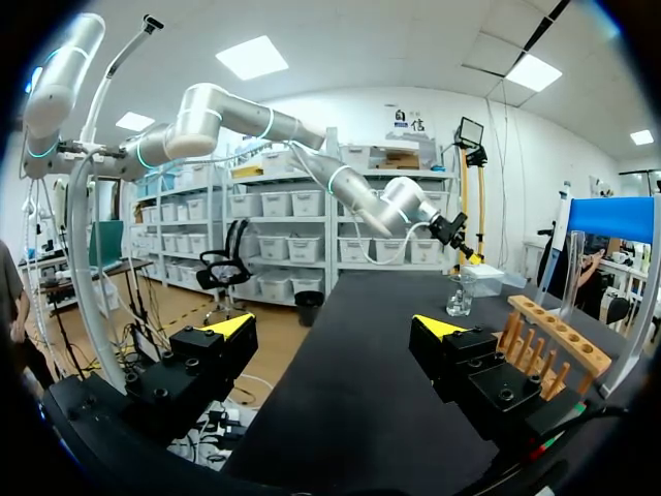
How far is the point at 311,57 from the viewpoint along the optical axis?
167.2 centimetres

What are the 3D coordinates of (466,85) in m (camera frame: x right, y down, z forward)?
(1.607, -1.905, 1.782)

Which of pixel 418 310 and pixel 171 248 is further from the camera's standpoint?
pixel 171 248

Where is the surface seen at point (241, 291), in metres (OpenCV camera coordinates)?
(-1.035, 0.559, 2.213)

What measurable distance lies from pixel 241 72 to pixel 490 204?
127.19 inches

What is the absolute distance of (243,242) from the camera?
208.4cm

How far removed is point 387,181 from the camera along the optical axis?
87.53 inches

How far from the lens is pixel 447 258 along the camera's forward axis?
2042 millimetres

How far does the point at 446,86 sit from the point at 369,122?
1172mm

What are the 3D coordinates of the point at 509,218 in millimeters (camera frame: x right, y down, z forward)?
(2162, -280, 2047)

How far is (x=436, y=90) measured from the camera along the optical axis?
81.13 inches

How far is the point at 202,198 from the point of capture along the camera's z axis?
224.8 centimetres

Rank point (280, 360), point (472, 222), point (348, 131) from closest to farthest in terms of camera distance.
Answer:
point (280, 360), point (472, 222), point (348, 131)

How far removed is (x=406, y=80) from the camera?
78.24 inches

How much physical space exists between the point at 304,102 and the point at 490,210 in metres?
2.653

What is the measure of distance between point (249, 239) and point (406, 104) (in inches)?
93.67

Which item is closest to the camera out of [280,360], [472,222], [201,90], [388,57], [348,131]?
[201,90]

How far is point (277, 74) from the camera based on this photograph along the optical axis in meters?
1.948

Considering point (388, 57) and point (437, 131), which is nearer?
point (388, 57)

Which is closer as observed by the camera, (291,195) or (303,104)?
(291,195)

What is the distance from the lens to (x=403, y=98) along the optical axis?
216.0 cm

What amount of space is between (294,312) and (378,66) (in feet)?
9.263

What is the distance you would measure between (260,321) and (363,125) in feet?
7.810
